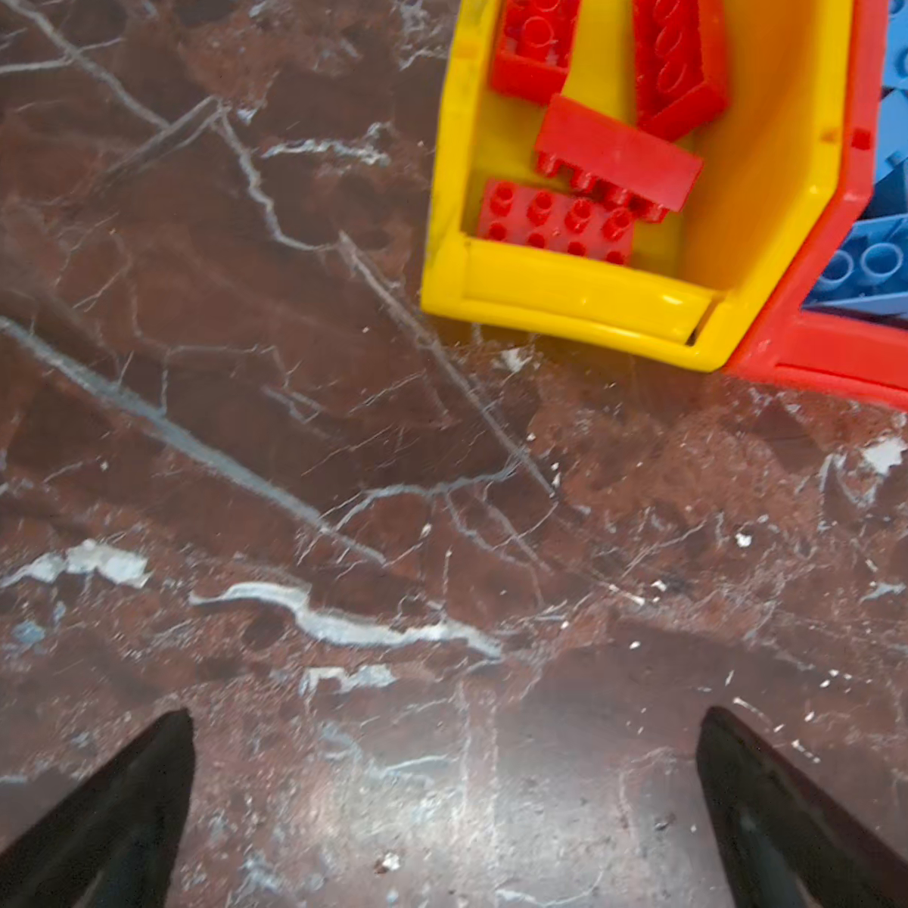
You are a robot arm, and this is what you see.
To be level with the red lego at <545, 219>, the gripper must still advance 16.1 cm.
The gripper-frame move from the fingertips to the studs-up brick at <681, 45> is 10.2 cm to the right, 13.4 cm up and 19.8 cm forward.
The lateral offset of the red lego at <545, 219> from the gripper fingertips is 4.3 cm to the right.
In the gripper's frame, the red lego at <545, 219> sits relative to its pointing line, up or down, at 7.4 cm up.
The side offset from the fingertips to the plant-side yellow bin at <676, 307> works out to 8.7 cm to the right.
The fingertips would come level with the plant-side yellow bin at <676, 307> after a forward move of 12.6 cm.
